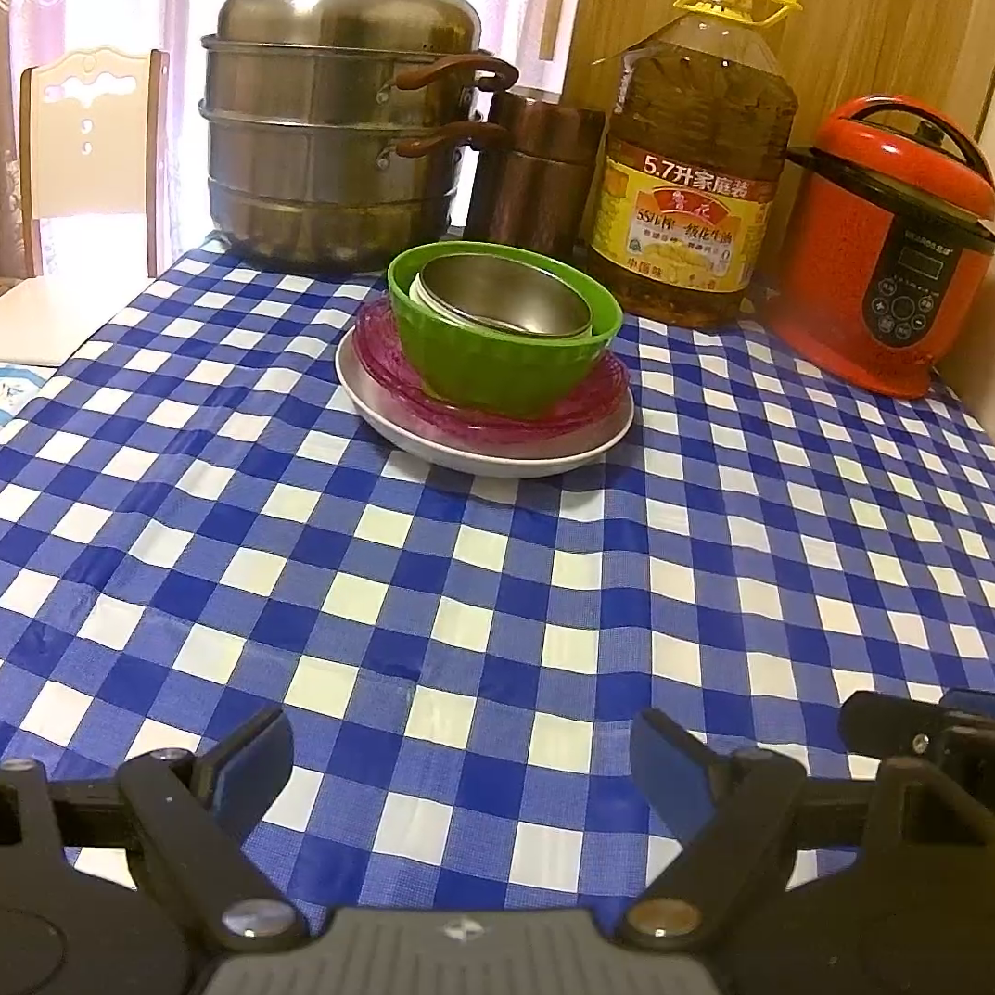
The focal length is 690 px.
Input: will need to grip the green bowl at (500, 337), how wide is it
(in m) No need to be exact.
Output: 0.12 m.
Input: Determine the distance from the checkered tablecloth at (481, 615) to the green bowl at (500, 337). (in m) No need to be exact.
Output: 0.15 m.
